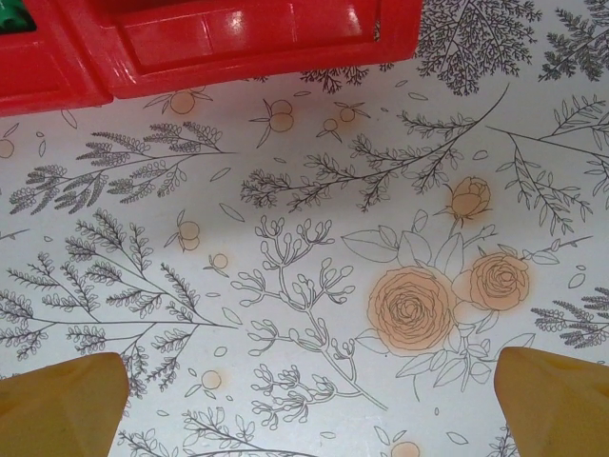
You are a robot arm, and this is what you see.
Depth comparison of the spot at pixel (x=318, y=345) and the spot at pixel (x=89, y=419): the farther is the spot at pixel (x=318, y=345).
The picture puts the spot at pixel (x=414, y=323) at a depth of 16.7 cm.
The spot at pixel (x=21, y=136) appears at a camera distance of 17.7 cm.
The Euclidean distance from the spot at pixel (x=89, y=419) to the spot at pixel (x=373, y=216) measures 12.7 cm.
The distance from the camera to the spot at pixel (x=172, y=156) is 17.4 cm.
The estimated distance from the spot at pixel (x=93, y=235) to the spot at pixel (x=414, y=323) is 15.5 cm.
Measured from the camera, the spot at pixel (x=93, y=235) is 17.5 cm away.
